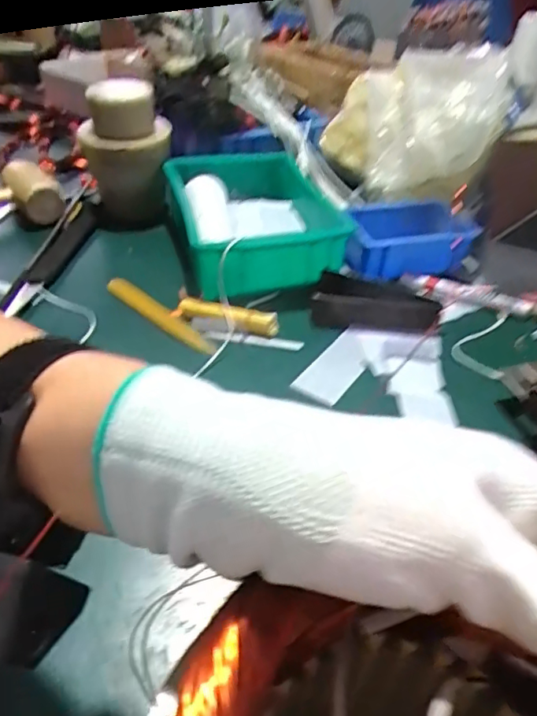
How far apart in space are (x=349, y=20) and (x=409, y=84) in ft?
2.100

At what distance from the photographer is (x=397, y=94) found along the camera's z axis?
670mm

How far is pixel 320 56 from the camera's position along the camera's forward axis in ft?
3.174

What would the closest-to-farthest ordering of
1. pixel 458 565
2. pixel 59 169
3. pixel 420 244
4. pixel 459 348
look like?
pixel 458 565
pixel 459 348
pixel 420 244
pixel 59 169

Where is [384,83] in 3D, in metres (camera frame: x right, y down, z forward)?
(0.148, -0.350, 0.683)

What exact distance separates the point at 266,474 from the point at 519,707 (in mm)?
114

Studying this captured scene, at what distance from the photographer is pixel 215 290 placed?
1.808ft

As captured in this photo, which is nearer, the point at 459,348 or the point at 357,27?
the point at 459,348

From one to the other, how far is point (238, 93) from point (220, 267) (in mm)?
344

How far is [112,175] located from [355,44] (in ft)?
2.882

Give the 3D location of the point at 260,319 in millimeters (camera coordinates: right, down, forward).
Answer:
(-8, -39, 533)

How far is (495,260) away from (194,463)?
562 millimetres

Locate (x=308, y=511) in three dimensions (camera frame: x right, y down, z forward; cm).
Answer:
(1.0, 3.8, 13.2)

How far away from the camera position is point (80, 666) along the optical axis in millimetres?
296

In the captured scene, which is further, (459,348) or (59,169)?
(59,169)

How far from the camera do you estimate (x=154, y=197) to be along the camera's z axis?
68.5 cm

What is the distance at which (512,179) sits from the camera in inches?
22.02

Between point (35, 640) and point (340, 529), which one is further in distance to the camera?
point (35, 640)

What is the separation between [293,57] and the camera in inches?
34.73

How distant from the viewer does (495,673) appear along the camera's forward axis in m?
0.172

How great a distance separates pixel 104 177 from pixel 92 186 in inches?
2.47

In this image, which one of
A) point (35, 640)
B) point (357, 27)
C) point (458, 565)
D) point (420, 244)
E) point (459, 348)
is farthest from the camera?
point (357, 27)

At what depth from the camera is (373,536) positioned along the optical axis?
4.97 inches
